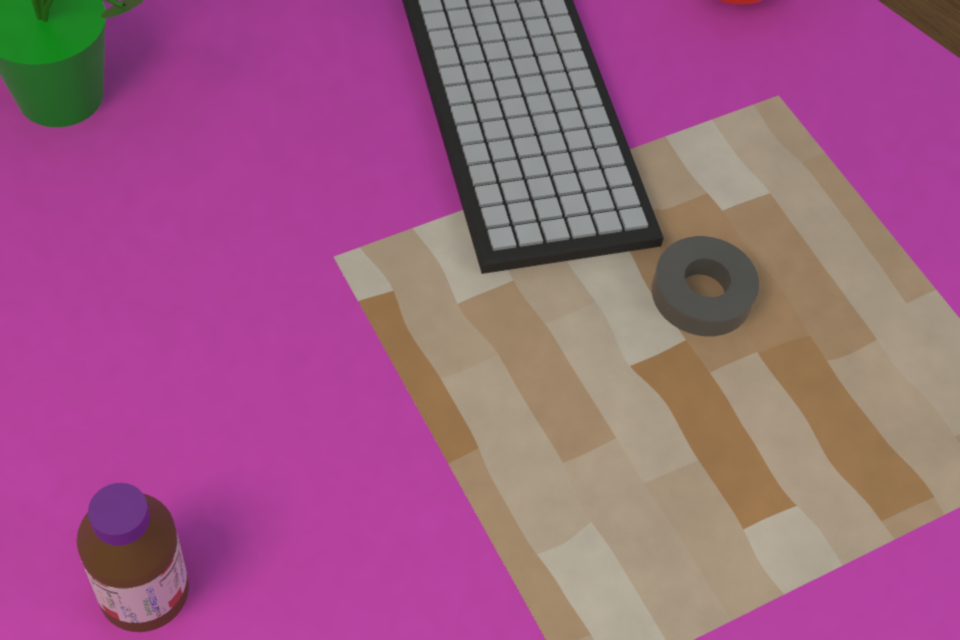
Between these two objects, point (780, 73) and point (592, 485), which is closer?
point (592, 485)

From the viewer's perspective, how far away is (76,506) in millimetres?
843

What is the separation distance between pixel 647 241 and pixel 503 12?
0.232m

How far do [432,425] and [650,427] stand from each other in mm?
141

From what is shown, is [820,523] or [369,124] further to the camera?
[369,124]

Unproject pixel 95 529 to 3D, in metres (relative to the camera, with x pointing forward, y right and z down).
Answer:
(0.723, -0.199, 0.108)

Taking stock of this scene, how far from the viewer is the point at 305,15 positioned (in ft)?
3.552

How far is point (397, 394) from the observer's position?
2.961 feet

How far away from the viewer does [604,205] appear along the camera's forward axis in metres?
0.979

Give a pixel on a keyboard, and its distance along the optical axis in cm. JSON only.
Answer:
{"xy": [530, 132], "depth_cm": 101.1}

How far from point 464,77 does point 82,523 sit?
455 mm

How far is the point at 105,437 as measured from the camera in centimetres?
87.0

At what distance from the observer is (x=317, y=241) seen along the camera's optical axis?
0.965 meters

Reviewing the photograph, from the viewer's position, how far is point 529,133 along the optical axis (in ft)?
3.315

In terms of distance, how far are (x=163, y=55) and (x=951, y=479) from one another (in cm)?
63.6

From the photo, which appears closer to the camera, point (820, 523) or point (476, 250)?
point (820, 523)

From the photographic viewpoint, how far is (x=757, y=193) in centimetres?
101.8

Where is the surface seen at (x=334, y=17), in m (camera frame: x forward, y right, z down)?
(1.084, -0.113, -0.234)
